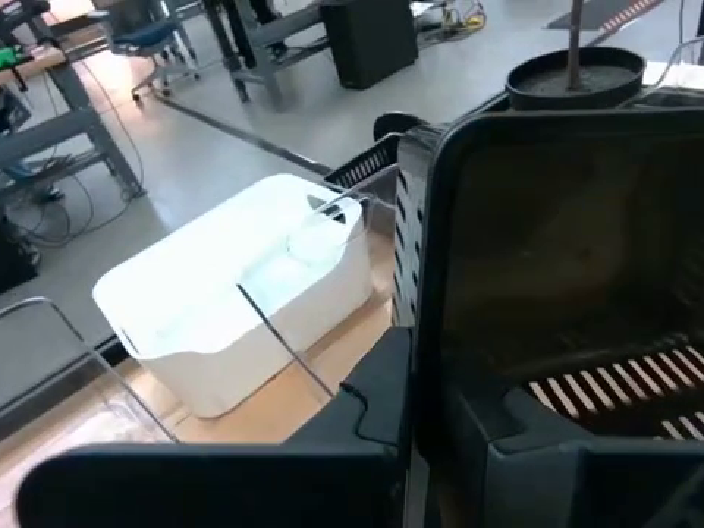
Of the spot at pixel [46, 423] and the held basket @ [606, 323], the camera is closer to the held basket @ [606, 323].
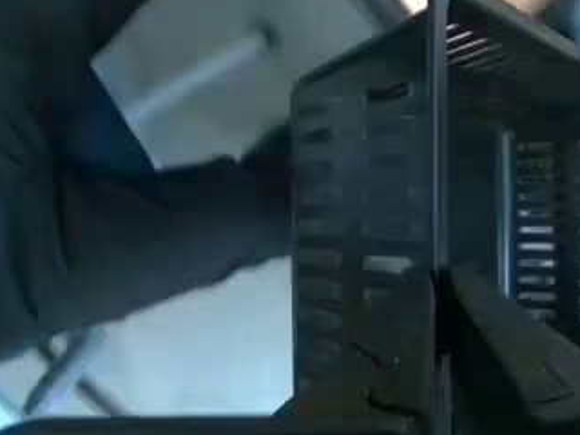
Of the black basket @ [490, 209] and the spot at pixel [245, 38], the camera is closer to the black basket @ [490, 209].
